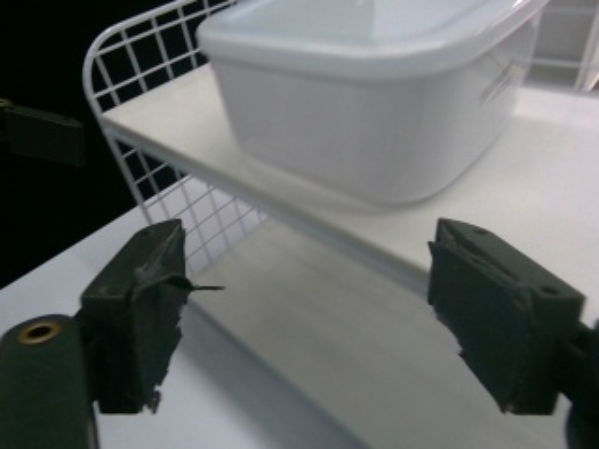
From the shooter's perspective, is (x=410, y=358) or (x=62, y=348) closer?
(x=62, y=348)

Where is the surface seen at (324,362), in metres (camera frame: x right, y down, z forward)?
(0.020, 0.108, 0.322)

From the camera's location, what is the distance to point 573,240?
14.1 centimetres

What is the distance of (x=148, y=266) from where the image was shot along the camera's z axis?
77 millimetres

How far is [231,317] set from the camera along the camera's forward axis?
0.368 meters

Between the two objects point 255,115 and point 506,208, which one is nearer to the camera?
point 506,208

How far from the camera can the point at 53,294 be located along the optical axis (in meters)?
0.445

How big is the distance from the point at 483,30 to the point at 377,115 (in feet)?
0.130

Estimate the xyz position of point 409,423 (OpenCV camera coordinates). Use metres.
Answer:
(0.074, 0.135, 0.280)

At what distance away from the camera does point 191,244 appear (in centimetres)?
46.4

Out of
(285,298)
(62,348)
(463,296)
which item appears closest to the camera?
(62,348)

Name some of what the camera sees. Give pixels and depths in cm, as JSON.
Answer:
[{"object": "box", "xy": [375, 96], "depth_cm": 13.1}]

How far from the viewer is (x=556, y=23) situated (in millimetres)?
1385

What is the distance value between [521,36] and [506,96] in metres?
0.023

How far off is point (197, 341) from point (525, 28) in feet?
1.092

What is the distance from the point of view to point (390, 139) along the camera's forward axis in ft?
0.461

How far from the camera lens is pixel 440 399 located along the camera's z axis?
28.9 centimetres

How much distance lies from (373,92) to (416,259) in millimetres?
58
